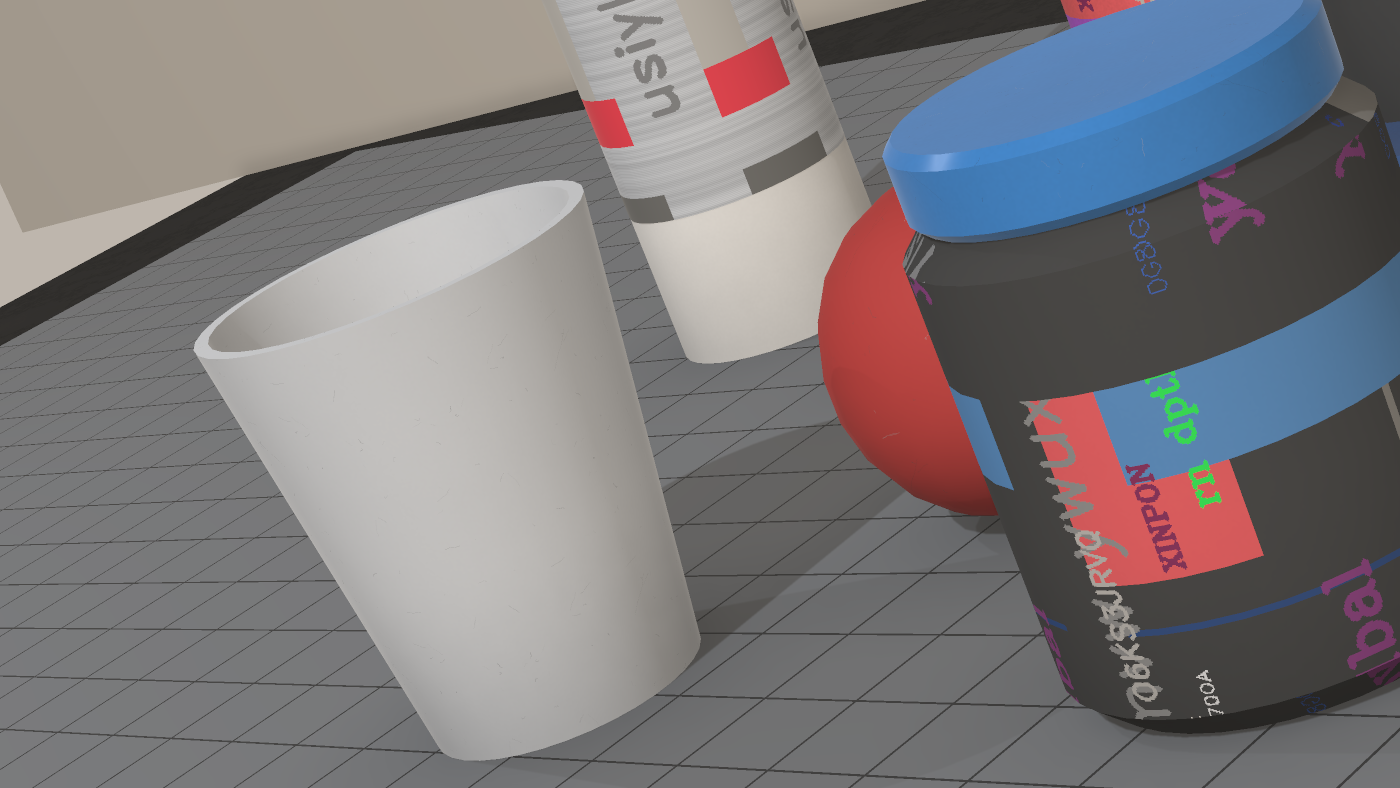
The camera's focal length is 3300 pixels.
What depth does the camera see the jar near (x=1177, y=351) at?
A: 71.2 centimeters
B: 49.7 centimeters
C: 34.6 centimeters
B
Which is at a greater distance from the camera, the surface at (x=386, y=334) or the surface at (x=1248, y=89)?
A: the surface at (x=1248, y=89)
B: the surface at (x=386, y=334)
B
Need depth of the cup near (x=472, y=464) from the camera.
A: 104.8 centimeters
B: 35.7 centimeters
C: 179.5 centimeters
D: 61.2 centimeters
D
Checking: how far is the surface at (x=1262, y=622) from my camera right now?
A: 94.4 centimeters
B: 50.9 centimeters
B
The surface at (x=550, y=721) and the surface at (x=803, y=56): which is further from the camera?
A: the surface at (x=550, y=721)
B: the surface at (x=803, y=56)
B
